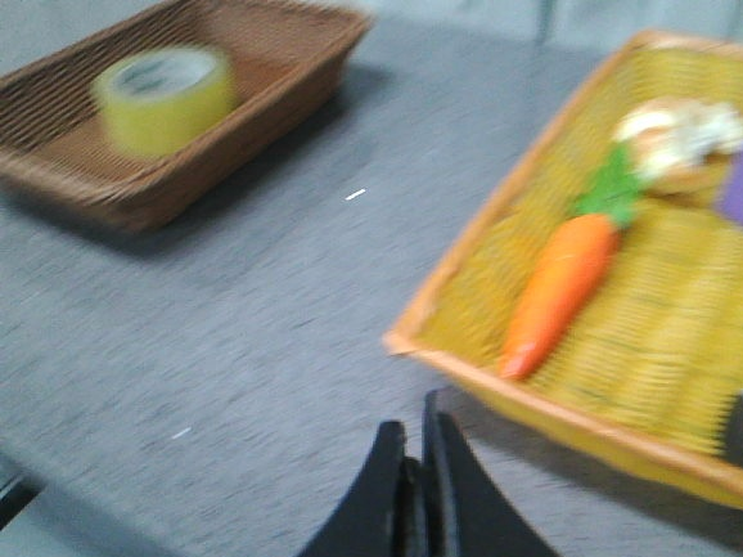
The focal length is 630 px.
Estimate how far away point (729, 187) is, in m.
0.446
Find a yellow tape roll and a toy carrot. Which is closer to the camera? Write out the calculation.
Yellow tape roll: pixel (158, 97), depth: about 52.4 cm
Toy carrot: pixel (575, 257), depth: about 39.4 cm
Comparison: 39.4 < 52.4
Closer: toy carrot
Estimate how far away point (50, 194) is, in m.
0.449
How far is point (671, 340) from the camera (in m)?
0.386
